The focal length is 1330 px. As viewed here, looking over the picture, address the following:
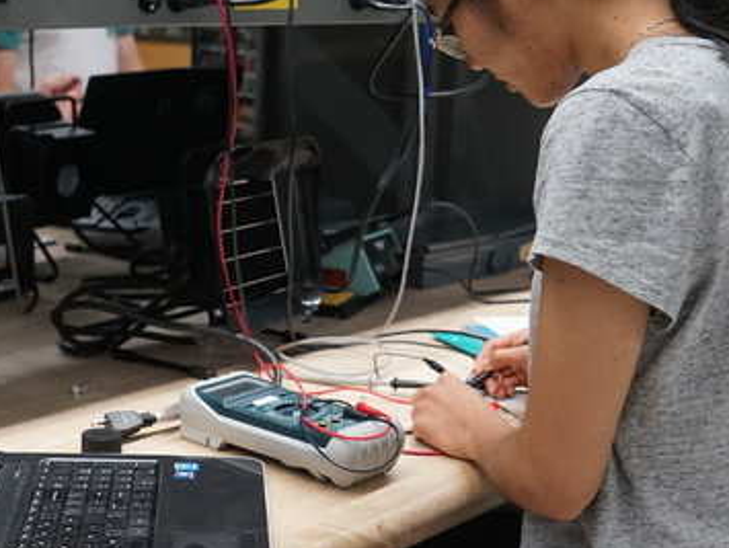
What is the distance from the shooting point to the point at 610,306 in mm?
1053

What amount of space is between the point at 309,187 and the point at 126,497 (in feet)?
2.47

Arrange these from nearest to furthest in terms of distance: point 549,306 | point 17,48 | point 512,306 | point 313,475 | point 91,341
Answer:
point 549,306, point 313,475, point 91,341, point 512,306, point 17,48

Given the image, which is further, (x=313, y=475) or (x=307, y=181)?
(x=307, y=181)

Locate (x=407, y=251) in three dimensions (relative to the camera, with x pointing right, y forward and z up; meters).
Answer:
(0.06, 1.87, 0.03)

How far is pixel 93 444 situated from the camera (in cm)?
131

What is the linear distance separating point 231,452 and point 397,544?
228 millimetres

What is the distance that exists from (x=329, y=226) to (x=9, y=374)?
0.59 m

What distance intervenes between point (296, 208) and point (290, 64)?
1.36ft

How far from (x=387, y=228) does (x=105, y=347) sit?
0.54 meters

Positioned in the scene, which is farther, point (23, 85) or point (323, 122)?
point (23, 85)

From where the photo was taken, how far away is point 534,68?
124 centimetres

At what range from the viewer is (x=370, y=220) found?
6.69 feet

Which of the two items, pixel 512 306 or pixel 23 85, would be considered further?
pixel 23 85

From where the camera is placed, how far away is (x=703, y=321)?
1086mm

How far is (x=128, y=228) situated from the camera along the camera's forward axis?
234 cm

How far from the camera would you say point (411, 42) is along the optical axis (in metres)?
2.12

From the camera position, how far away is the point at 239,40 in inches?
88.4

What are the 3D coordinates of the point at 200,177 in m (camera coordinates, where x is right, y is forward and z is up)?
(-0.21, 1.73, 0.13)

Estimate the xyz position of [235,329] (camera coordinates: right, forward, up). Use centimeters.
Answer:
(-17, 176, -7)

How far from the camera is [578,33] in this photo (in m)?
1.20

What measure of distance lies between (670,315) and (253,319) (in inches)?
33.9

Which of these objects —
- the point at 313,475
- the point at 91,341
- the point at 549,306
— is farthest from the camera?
the point at 91,341
